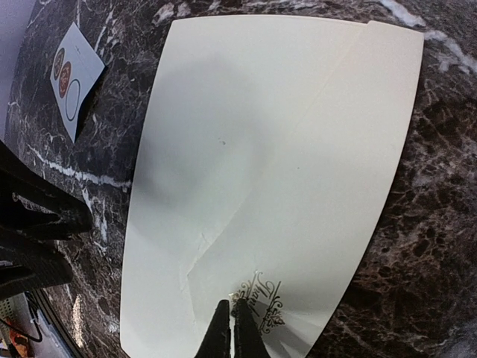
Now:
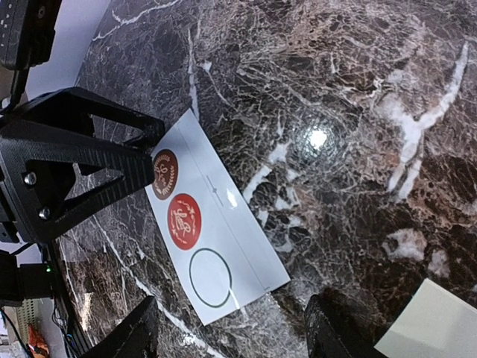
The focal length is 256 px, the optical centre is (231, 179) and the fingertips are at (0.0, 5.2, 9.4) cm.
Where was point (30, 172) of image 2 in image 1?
out of view
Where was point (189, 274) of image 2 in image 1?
[66, 111]
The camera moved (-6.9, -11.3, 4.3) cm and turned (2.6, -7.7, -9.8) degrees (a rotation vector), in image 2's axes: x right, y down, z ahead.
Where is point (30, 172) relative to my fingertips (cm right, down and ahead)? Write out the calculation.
Same point in image 1: out of view, so can't triangulate
Depth ≈ 9.6 cm
Right of the camera ≈ -9.6 cm
Down from the camera ≈ -0.3 cm
From the fingertips = (right, down, depth) − fingertips = (-9.6, -0.3, 9.6) − (0.0, 5.2, 9.4) = (-9.6, -5.5, 0.2) cm
Between the fingers? no
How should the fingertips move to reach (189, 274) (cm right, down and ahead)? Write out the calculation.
Same point in image 1: (66, 111)
Lens distortion: too large to triangulate
Depth ≈ 14.1 cm
Right of the camera ≈ -2.4 cm
Down from the camera ≈ 5.5 cm
From the fingertips = (right, down, depth) − fingertips = (-2.4, 5.5, 14.1) − (0.0, 5.2, 9.4) = (-2.4, 0.3, 4.7) cm
Between the fingers? no
